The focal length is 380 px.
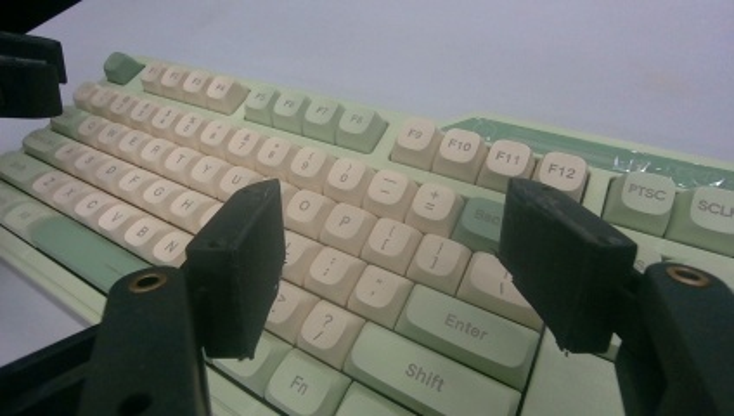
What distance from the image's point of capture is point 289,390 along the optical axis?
0.113 meters

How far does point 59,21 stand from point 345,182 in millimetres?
437

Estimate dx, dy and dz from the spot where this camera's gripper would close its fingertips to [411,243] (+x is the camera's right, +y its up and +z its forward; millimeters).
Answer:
(7, -4, 20)

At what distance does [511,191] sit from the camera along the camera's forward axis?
0.295 feet

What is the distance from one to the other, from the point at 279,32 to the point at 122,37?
163mm

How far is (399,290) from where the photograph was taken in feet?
0.407

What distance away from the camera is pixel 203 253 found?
2.71 inches

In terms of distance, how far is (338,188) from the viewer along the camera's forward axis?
0.491 ft

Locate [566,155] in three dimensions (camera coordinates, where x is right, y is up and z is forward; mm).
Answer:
(71, 19, 132)

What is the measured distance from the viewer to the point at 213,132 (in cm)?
18.2

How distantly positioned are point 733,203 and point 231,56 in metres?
0.305

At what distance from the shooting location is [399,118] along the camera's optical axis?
6.80 inches

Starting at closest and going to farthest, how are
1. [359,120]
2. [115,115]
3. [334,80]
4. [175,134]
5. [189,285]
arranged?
[189,285] < [359,120] < [175,134] < [115,115] < [334,80]

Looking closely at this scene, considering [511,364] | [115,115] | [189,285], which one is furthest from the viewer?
[115,115]

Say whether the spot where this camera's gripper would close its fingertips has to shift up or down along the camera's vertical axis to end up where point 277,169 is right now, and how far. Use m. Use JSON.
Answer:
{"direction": "up", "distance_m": 0.026}

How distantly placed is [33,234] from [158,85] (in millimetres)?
101

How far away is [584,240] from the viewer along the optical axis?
0.226 ft

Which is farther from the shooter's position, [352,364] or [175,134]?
[175,134]

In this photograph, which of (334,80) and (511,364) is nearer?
(511,364)

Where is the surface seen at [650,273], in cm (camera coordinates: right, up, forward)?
(5.0, -1.1, 6.6)

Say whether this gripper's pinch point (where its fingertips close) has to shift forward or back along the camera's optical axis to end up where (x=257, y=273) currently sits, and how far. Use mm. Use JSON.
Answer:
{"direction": "back", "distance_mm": 33}

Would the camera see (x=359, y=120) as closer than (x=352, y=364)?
No

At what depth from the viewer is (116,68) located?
0.231 m

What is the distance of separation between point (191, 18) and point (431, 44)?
23.3 cm

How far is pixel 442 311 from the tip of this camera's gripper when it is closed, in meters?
0.029

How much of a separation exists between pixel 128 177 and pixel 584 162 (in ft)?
0.641

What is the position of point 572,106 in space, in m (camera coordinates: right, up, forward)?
(0.112, 0.055, 0.202)
